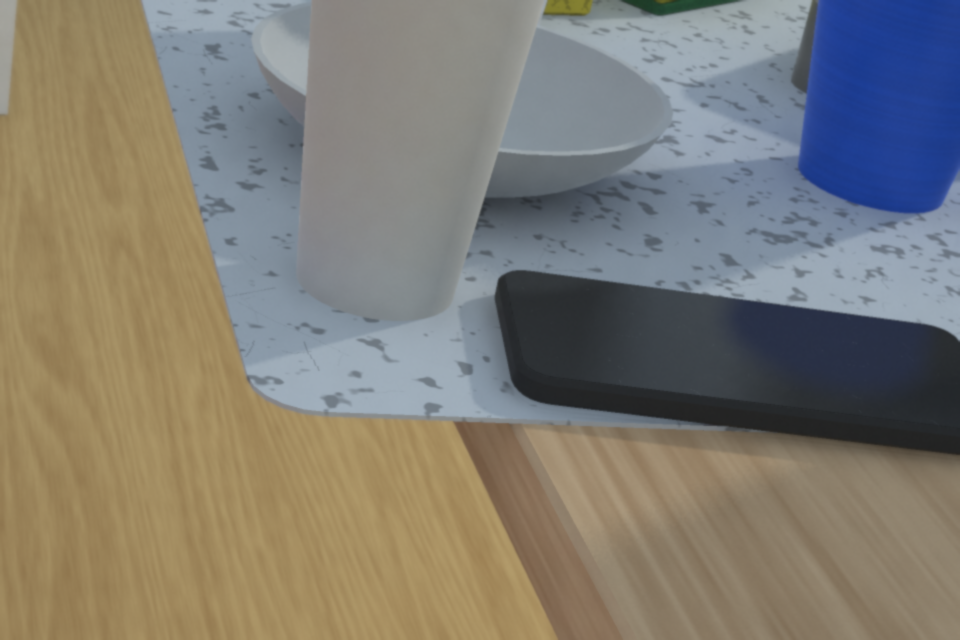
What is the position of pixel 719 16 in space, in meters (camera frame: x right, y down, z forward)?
(0.112, -0.142, 0.878)

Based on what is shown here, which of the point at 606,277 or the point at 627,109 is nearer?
the point at 606,277

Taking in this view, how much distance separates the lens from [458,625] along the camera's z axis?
5.864ft

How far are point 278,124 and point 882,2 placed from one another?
8.37 inches

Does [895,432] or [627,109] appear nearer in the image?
[895,432]

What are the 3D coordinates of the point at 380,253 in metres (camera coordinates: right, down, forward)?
(-0.027, -0.018, 0.518)

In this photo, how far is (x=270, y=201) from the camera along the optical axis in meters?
0.589

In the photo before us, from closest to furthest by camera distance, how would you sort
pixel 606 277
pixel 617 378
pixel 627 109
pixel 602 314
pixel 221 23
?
pixel 617 378, pixel 602 314, pixel 606 277, pixel 627 109, pixel 221 23

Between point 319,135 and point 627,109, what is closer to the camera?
point 319,135

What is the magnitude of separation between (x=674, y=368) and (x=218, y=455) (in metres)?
1.504

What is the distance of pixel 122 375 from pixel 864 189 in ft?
4.966

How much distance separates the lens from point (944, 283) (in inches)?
24.93

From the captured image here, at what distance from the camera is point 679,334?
538 mm

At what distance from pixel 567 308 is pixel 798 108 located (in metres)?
0.271

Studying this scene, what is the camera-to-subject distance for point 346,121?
0.503 meters

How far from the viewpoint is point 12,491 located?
1849mm

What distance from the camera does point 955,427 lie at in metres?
0.518

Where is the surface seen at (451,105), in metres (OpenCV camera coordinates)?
(-0.008, -0.057, 0.497)

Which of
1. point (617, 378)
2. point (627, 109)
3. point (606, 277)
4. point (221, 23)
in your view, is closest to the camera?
point (617, 378)

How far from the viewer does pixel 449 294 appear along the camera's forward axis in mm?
540

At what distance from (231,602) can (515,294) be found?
126.4cm

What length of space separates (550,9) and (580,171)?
0.247 meters

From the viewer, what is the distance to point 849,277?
622mm
